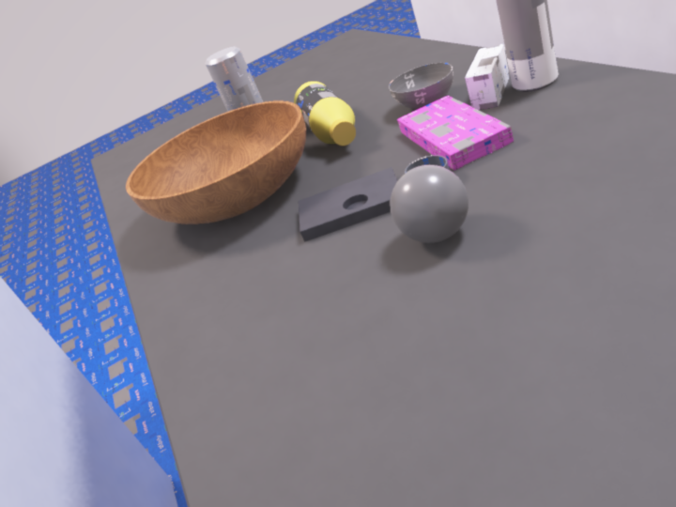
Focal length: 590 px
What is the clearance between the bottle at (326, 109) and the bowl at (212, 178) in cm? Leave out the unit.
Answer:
1.7
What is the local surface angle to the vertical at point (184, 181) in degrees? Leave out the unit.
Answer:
49
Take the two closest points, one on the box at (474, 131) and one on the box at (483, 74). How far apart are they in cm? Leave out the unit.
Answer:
1.3
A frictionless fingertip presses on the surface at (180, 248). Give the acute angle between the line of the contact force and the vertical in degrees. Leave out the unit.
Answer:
0
